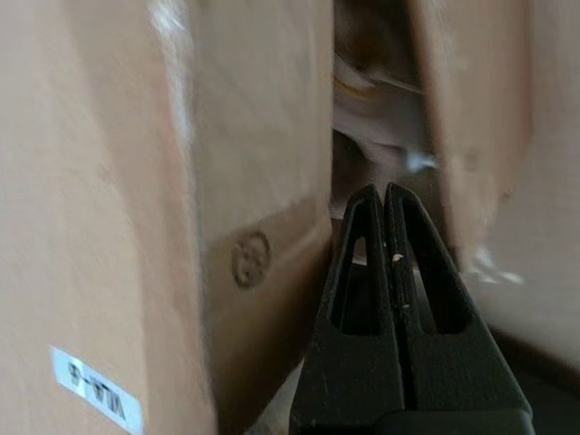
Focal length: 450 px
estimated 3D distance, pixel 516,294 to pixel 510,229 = 3.1 in
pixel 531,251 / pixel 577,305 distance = 2.5 in
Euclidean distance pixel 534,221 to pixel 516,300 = 3.9 in
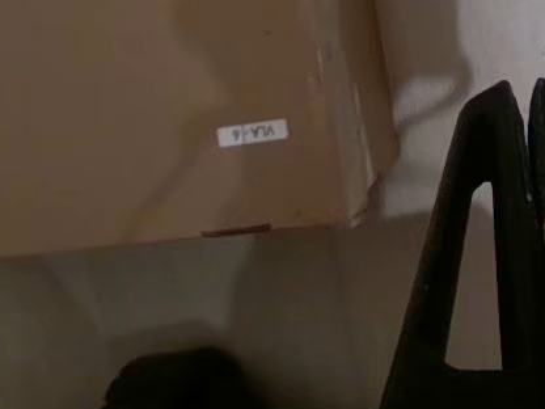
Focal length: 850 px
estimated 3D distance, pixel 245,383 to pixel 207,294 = 3.1 in
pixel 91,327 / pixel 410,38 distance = 14.3 in
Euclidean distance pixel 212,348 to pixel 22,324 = 7.1 in
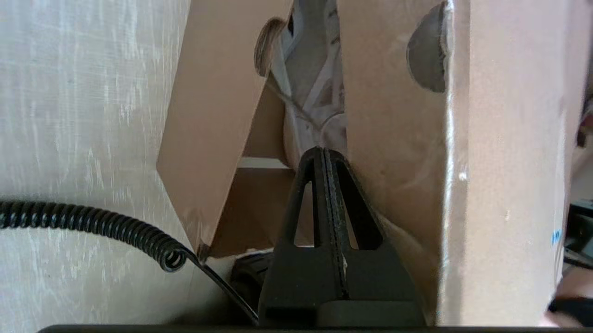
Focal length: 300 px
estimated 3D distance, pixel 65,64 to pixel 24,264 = 7.7 in
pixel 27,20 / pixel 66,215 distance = 5.6 in
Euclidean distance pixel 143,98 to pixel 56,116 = 2.5 in
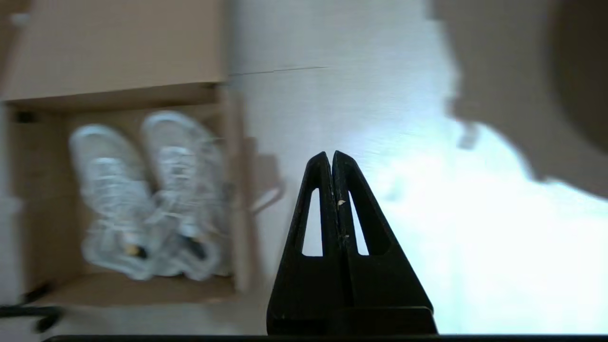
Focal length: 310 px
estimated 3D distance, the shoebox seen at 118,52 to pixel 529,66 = 27.6 in
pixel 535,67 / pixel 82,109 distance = 31.8 in
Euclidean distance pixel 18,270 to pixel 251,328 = 14.9 in
